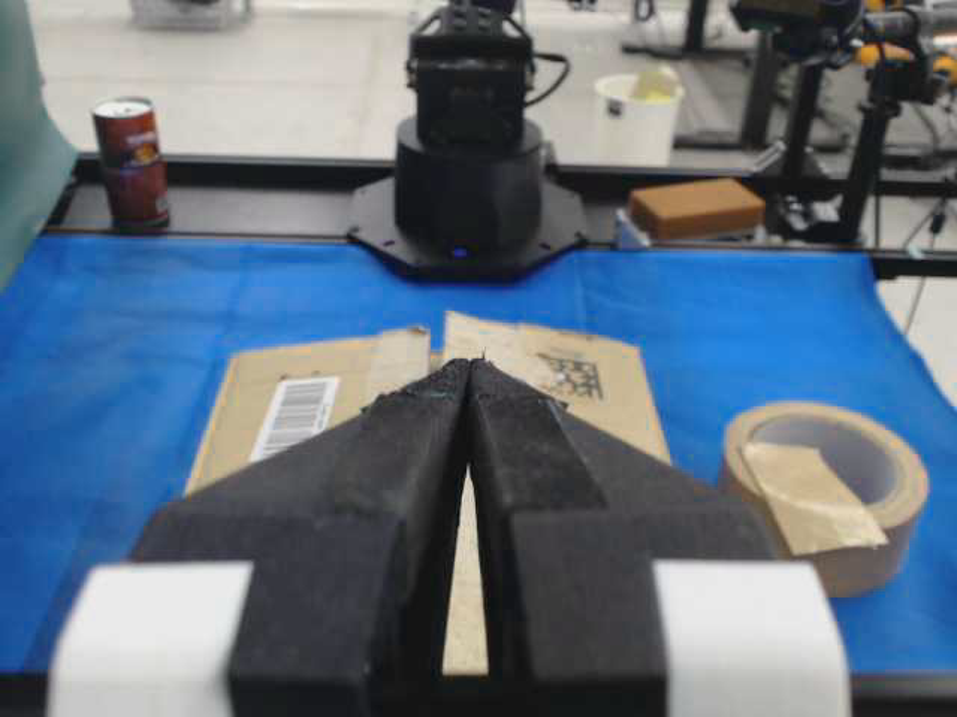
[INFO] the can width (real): 5.1cm
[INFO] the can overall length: 11.5cm
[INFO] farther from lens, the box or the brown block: the brown block
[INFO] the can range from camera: 81.3cm
